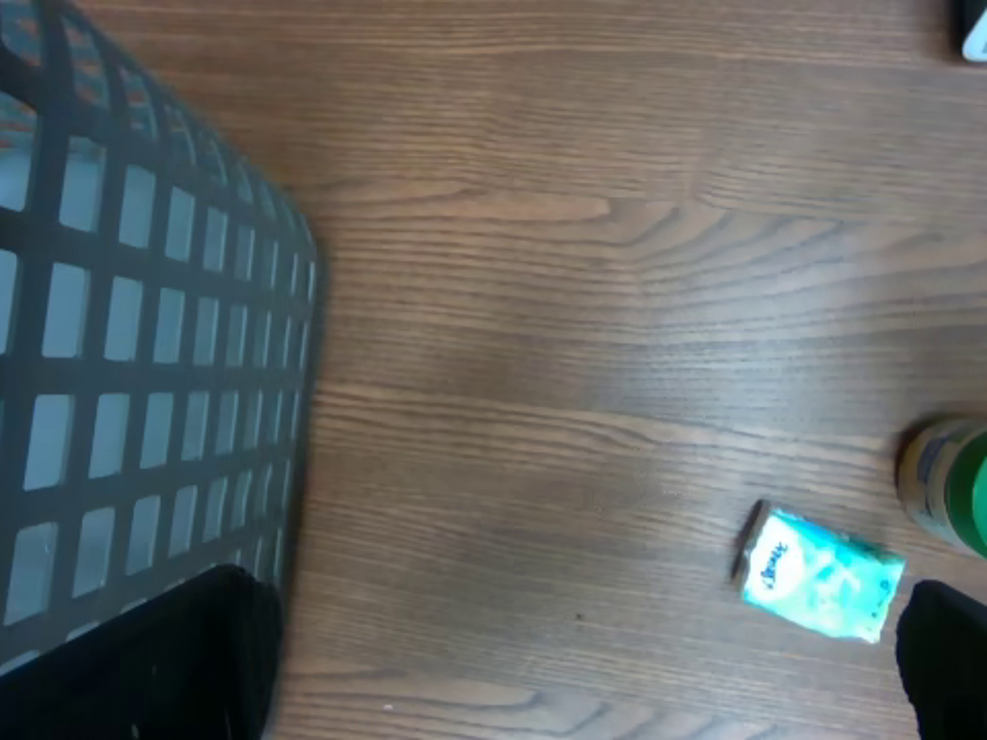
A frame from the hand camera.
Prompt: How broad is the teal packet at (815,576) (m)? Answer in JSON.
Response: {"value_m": 0.051}

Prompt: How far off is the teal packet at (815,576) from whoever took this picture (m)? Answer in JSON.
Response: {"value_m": 0.343}

